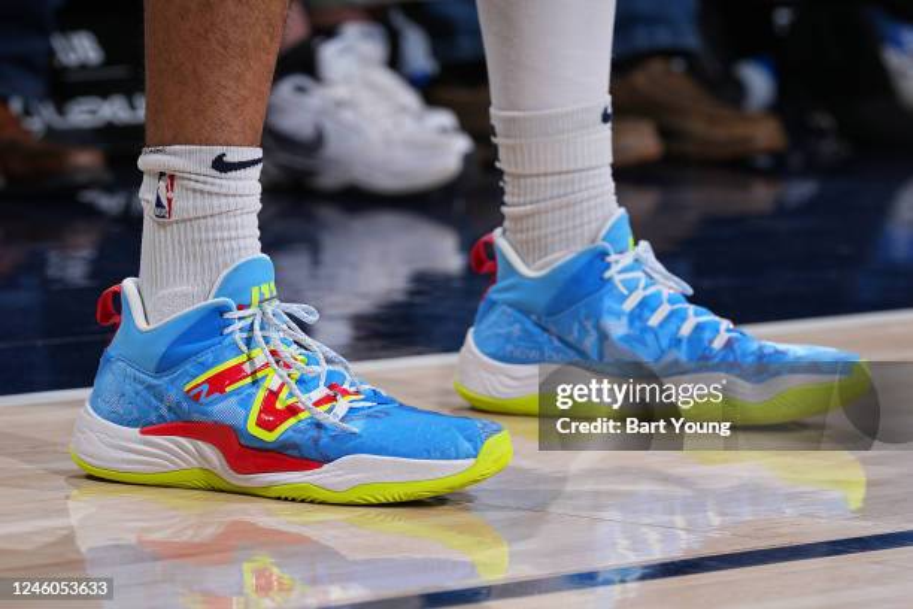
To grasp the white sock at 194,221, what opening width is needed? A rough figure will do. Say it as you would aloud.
Nine centimetres.
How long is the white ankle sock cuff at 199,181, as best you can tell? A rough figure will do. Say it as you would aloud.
Nine centimetres.
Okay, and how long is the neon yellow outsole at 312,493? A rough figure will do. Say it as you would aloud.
Thirty centimetres.
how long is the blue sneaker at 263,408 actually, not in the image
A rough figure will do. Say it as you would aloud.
Thirty centimetres.
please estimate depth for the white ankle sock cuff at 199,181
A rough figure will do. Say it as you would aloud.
Two hundred two centimetres.
